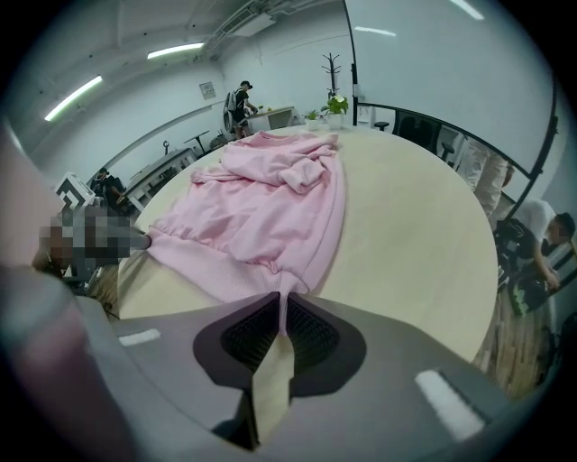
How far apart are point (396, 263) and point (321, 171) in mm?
186

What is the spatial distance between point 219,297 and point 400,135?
1.69 metres

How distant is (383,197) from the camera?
0.19 m

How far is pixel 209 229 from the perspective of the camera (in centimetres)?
16.5

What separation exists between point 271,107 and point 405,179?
415.7cm

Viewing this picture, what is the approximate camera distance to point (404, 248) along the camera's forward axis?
132mm

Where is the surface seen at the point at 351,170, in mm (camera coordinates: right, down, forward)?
(135, -117, 255)

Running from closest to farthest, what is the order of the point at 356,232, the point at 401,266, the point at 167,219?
the point at 401,266, the point at 356,232, the point at 167,219

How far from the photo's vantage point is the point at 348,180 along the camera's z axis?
232 millimetres

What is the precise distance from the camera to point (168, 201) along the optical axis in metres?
0.33

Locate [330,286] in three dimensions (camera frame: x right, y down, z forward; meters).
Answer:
(0.044, 0.059, 0.125)

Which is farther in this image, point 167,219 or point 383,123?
point 383,123

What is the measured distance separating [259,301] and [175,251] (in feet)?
0.53

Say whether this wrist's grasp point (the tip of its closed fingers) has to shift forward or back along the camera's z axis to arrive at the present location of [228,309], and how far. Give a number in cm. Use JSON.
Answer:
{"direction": "back", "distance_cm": 3.0}

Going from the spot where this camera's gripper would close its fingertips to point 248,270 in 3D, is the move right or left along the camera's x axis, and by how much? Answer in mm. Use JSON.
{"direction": "left", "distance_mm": 31}

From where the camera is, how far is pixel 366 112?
5.833ft

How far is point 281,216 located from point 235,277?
0.274 ft

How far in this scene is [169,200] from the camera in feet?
1.08

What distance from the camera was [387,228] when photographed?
0.504ft

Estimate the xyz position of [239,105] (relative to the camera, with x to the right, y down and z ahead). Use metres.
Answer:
(-0.914, -2.387, 2.083)

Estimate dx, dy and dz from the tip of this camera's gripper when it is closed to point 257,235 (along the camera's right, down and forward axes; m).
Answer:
(-0.023, -0.044, 0.037)

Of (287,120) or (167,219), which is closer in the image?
(167,219)

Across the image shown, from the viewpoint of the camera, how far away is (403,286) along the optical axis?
0.11 m

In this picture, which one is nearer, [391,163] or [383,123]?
[391,163]

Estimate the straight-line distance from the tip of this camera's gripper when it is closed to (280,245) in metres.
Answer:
0.05

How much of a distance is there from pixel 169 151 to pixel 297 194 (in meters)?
4.83

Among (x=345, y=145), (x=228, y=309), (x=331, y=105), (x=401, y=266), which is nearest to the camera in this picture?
(x=228, y=309)
